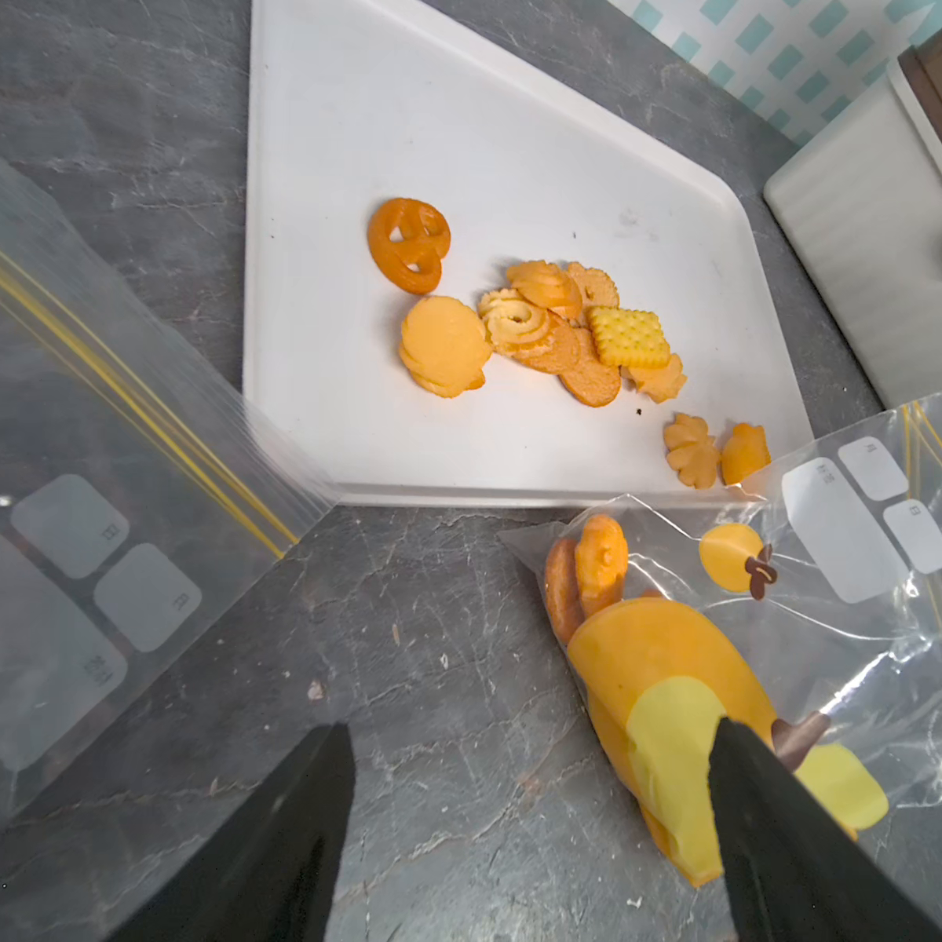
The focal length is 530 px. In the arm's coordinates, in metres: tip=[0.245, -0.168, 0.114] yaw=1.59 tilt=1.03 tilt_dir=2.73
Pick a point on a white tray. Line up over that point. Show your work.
White tray: pixel (396, 106)
Going straight down, the gripper lands at: (349, 737)
Error right in the image ≈ -0.015 m (measured parallel to the ground, though from here the point appears right of the landing spot)
Error up in the image ≈ 0.271 m
Image right, in the arm's axes = (cos(yaw), sin(yaw)) = (cos(1.59), sin(1.59)) = (-0.019, 1.000)
Image up, in the arm's axes = (-sin(yaw), cos(yaw)) = (-1.000, -0.019)
Move = error right * image right + error up * image up = -0.015 * (-0.019, 1.000) + 0.271 * (-1.000, -0.019) = (-0.271, -0.020) m
New position = tip + move = (0.245, -0.168) + (-0.271, -0.020) = (-0.026, -0.188) m
Distance to move = sqrt((-0.271)^2 + (-0.020)^2) = 0.272 m
Lined up before moving (within 0.02 m)? 0.272 >= 0.02, so no
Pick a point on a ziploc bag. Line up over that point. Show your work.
Ziploc bag: pixel (30, 502)
Going straight down, the gripper lands at: (349, 737)
Error right in the image ≈ -0.096 m
Error up in the image ≈ 0.057 m
Image right, in the arm's axes = (cos(yaw), sin(yaw)) = (cos(1.59), sin(1.59)) = (-0.019, 1.000)
Image up, in the arm's axes = (-sin(yaw), cos(yaw)) = (-1.000, -0.019)
Move = error right * image right + error up * image up = -0.096 * (-0.019, 1.000) + 0.057 * (-1.000, -0.019) = (-0.055, -0.097) m
New position = tip + move = (0.245, -0.168) + (-0.055, -0.097) = (0.190, -0.265) m
Distance to move = sqrt((-0.055)^2 + (-0.097)^2) = 0.112 m
Lined up before moving (within 0.02 m)? 0.112 >= 0.02, so no
